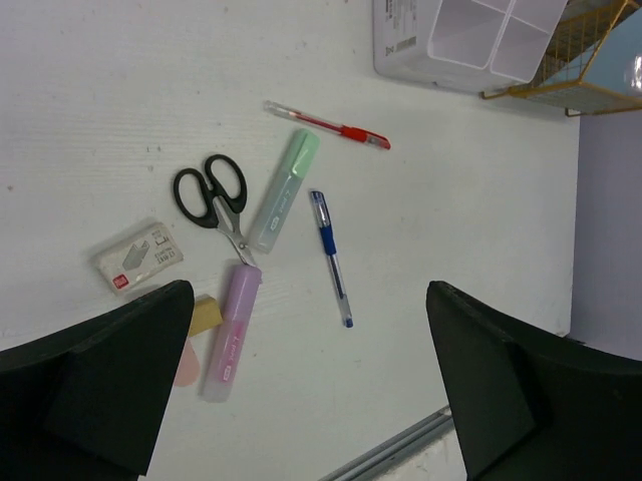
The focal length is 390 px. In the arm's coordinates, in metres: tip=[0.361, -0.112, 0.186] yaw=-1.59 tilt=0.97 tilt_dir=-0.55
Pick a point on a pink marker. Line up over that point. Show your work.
Pink marker: at (246, 278)
Spot straight below the gripper: (177, 251)
Gap right in the image ≈ 0.054 m
Gap up in the image ≈ -0.026 m
Image right, in the arm's axes = (cos(yaw), sin(yaw)) = (cos(-1.59), sin(-1.59)) = (-0.019, -1.000)
Image up, in the arm's axes = (-sin(yaw), cos(yaw)) = (1.000, -0.019)
Move = gap right × image right + gap up × image up = 0.054 × (-0.019, -1.000) + (-0.026) × (1.000, -0.019) = (-0.027, -0.054) m
Target = tip + move = (0.361, -0.112) + (-0.027, -0.054) = (0.334, -0.166) m
Distance to move = √((-0.027)² + (-0.054)²) = 0.060 m
Lined up before moving (within 0.02 m)? 0.060 ≥ 0.02, so no
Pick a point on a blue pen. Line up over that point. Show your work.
Blue pen: at (319, 204)
Spot straight below the gripper: (177, 251)
Gap right in the image ≈ 0.135 m
Gap up in the image ≈ 0.035 m
Image right, in the arm's axes = (cos(yaw), sin(yaw)) = (cos(-1.59), sin(-1.59)) = (-0.019, -1.000)
Image up, in the arm's axes = (-sin(yaw), cos(yaw)) = (1.000, -0.019)
Move = gap right × image right + gap up × image up = 0.135 × (-0.019, -1.000) + 0.035 × (1.000, -0.019) = (0.032, -0.136) m
Target = tip + move = (0.361, -0.112) + (0.032, -0.136) = (0.393, -0.248) m
Distance to move = √(0.032² + (-0.136)²) = 0.140 m
Lined up before moving (within 0.02 m)? 0.140 ≥ 0.02, so no
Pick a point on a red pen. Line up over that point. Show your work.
Red pen: at (355, 134)
Spot straight below the gripper: (177, 251)
Gap right in the image ≈ 0.177 m
Gap up in the image ≈ 0.103 m
Image right, in the arm's axes = (cos(yaw), sin(yaw)) = (cos(-1.59), sin(-1.59)) = (-0.019, -1.000)
Image up, in the arm's axes = (-sin(yaw), cos(yaw)) = (1.000, -0.019)
Move = gap right × image right + gap up × image up = 0.177 × (-0.019, -1.000) + 0.103 × (1.000, -0.019) = (0.100, -0.179) m
Target = tip + move = (0.361, -0.112) + (0.100, -0.179) = (0.461, -0.291) m
Distance to move = √(0.100² + (-0.179)²) = 0.205 m
Lined up before moving (within 0.02 m)? 0.205 ≥ 0.02, so no
